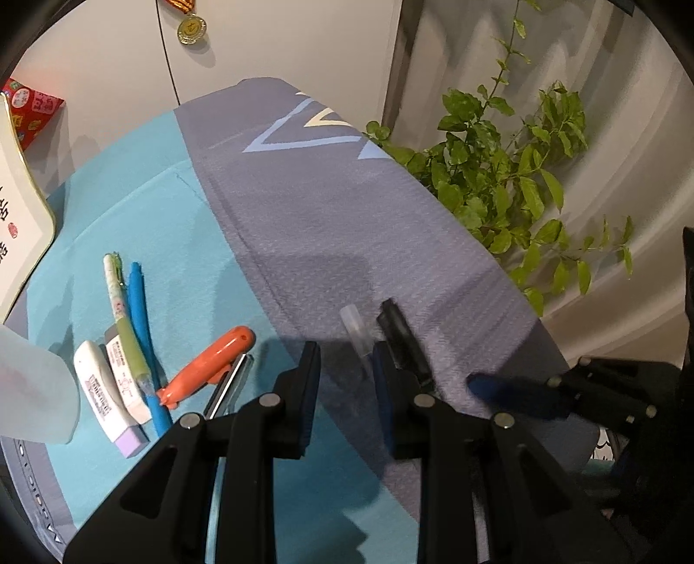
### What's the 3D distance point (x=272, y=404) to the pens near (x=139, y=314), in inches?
4.9 in

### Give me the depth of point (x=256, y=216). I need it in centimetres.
17.5 cm

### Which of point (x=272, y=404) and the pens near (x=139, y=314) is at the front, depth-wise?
point (x=272, y=404)

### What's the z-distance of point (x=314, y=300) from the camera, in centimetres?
15.1 cm

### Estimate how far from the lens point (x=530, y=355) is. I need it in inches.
5.5 in

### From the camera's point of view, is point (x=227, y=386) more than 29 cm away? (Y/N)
N

